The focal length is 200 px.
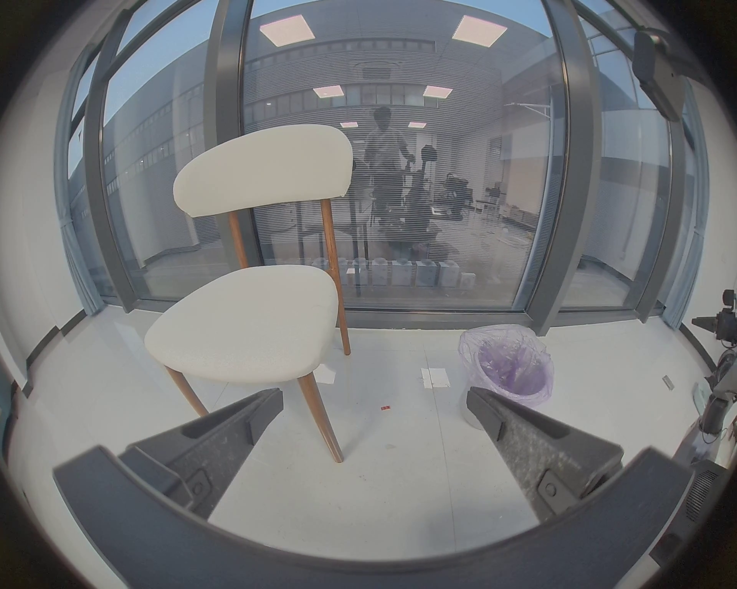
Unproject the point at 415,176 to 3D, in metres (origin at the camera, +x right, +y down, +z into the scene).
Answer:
(0.197, -0.494, 0.745)

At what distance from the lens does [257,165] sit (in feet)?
1.367

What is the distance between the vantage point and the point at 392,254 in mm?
924

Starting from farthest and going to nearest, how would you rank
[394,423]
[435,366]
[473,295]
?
[473,295]
[435,366]
[394,423]

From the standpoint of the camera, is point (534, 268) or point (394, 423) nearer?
point (394, 423)

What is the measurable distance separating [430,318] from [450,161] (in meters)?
0.738

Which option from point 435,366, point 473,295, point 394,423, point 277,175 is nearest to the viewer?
point 277,175

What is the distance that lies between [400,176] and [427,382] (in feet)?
2.723

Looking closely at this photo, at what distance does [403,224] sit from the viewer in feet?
2.783

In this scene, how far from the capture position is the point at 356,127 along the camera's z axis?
0.658 metres

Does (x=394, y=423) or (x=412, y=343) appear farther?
(x=412, y=343)

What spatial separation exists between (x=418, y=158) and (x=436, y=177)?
4.22 inches

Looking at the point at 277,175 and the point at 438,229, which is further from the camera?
the point at 438,229

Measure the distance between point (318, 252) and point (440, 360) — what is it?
744mm

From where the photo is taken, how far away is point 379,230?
869 millimetres

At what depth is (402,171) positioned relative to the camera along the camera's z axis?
2.427 ft

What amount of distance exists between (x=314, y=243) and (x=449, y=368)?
81.8cm

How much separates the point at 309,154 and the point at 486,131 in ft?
2.498

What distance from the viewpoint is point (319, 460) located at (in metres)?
0.475

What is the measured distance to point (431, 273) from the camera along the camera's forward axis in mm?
954

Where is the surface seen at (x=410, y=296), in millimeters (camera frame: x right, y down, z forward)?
(219, 6, 1025)

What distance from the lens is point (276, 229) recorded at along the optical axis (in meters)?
0.878

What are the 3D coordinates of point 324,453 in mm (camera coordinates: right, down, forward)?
(-133, 475, 497)
